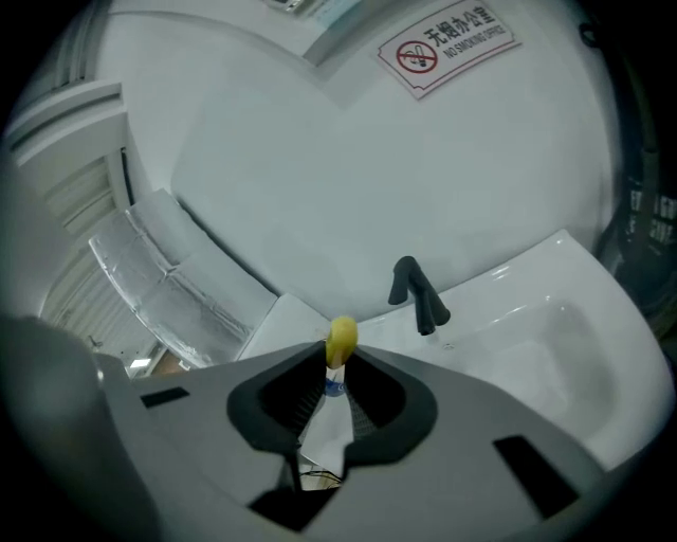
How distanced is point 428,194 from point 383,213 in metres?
0.10

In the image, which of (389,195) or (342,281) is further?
(342,281)

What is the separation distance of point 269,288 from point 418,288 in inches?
21.38

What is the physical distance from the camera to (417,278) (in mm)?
254

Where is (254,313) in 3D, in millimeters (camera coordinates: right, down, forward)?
(-298, 160, 509)

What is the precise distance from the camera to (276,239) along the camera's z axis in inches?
17.20

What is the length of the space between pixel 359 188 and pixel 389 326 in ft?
1.20

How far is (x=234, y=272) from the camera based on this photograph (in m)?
0.52

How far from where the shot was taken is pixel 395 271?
0.26 metres

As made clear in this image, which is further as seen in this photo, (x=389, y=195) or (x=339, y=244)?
(x=339, y=244)

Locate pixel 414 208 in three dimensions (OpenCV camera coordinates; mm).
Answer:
(145, -117, 285)

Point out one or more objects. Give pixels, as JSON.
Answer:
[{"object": "brush", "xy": [339, 342]}]

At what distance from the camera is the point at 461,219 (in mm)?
263

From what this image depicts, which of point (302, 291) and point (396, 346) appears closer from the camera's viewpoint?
point (396, 346)

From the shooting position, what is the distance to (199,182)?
38.1 cm

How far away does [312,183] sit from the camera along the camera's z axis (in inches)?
12.35

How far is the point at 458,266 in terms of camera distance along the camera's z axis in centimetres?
32.3

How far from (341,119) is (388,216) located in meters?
0.21
